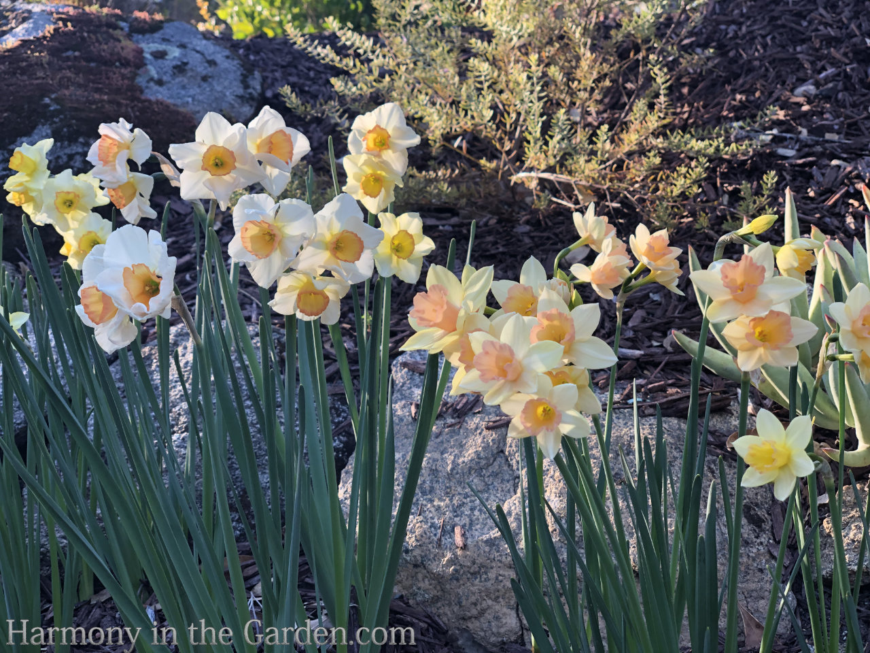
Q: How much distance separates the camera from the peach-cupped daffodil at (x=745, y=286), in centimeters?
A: 60.1 cm.
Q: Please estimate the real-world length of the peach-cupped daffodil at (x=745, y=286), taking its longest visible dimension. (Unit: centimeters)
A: I'd say 7.1 cm.
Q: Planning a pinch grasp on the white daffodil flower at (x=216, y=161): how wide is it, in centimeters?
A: I'd put it at 7.5 cm.
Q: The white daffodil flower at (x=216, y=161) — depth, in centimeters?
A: The white daffodil flower at (x=216, y=161) sits about 69.9 cm away.
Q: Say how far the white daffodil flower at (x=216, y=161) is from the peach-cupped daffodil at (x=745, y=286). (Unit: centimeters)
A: approx 40.5 cm
